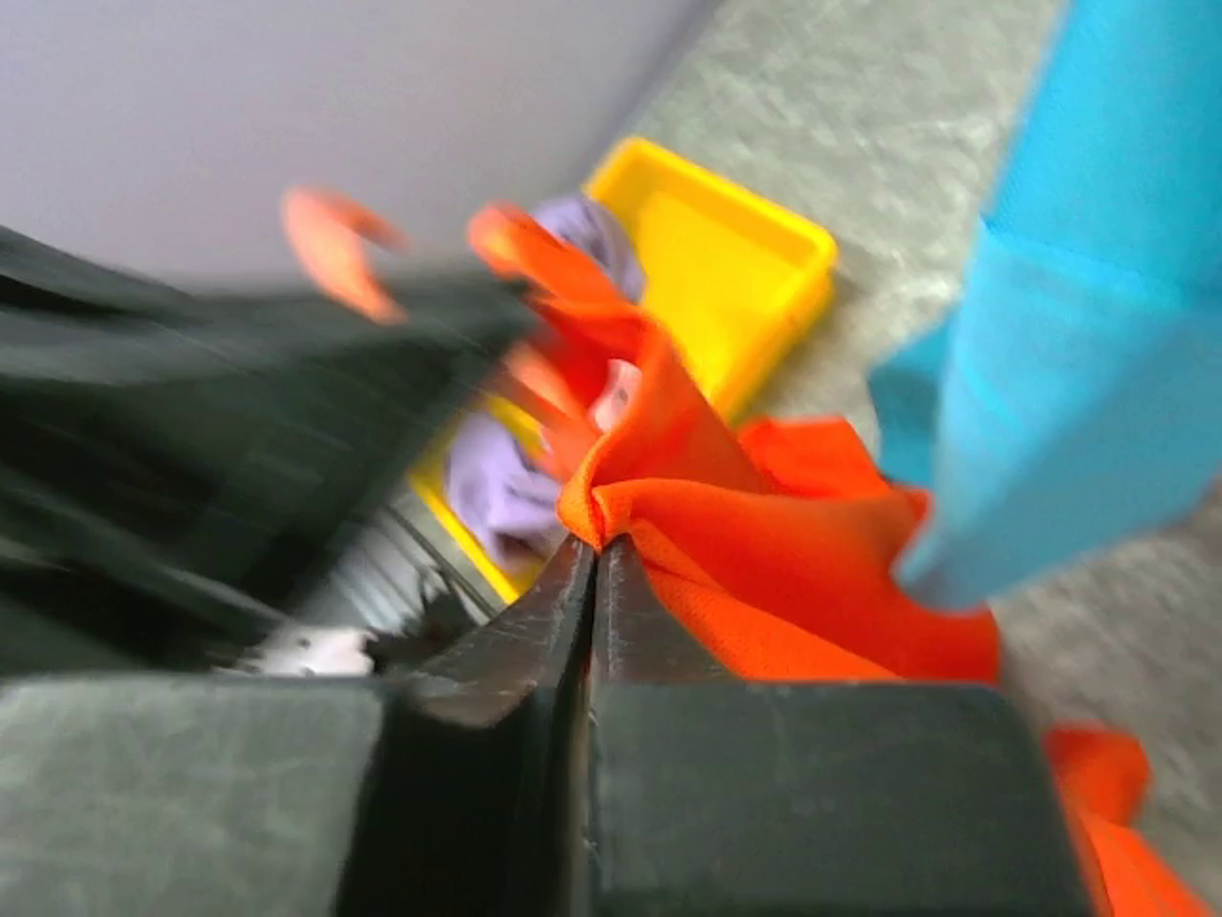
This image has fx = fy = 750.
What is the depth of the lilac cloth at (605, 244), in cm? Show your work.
Actual size ~ 10.7 cm
Edges: (554, 200), (644, 277)
Size in pixels = sqrt((644 - 554)**2 + (277 - 200)**2) = 118 px
Distance from the camera = focal length * actual size / size in pixels = 750 * 10.7 / 118 = 68.0 cm
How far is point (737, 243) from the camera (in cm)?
66.5
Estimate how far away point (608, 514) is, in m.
0.139
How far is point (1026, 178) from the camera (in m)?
0.158
